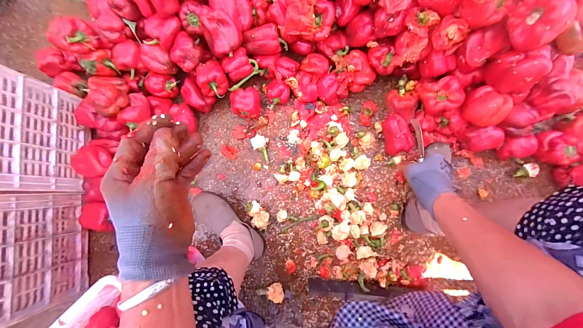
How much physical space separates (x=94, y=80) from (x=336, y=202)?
0.74 m

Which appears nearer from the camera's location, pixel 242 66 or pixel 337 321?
pixel 337 321

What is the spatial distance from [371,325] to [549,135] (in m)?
0.69

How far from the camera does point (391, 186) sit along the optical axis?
702 mm

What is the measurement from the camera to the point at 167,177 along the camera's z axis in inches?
8.85

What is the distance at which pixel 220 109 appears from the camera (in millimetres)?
778

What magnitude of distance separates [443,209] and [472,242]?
6.5 cm

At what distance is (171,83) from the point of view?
0.74m

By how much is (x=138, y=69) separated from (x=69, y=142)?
11.25 inches

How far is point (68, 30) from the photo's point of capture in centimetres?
63.1

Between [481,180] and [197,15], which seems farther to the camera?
[481,180]

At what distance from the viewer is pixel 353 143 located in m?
0.72

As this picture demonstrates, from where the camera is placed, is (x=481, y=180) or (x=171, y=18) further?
(x=481, y=180)

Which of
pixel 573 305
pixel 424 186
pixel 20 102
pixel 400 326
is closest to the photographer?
pixel 573 305

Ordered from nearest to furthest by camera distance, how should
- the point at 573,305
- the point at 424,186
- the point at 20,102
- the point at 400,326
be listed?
the point at 573,305 < the point at 400,326 < the point at 424,186 < the point at 20,102

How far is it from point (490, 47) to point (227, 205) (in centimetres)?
72.4

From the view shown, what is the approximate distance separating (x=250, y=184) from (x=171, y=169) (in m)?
0.52

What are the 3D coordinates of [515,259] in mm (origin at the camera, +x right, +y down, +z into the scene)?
(236, 100, 262)

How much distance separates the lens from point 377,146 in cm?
71.5

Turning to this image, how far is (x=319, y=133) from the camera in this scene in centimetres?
70.9

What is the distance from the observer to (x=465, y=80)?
0.61 metres

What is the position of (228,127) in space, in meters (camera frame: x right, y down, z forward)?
(-0.195, -0.112, 0.768)

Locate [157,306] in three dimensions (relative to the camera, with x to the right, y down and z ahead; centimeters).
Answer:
(-11.7, 12.4, 21.7)
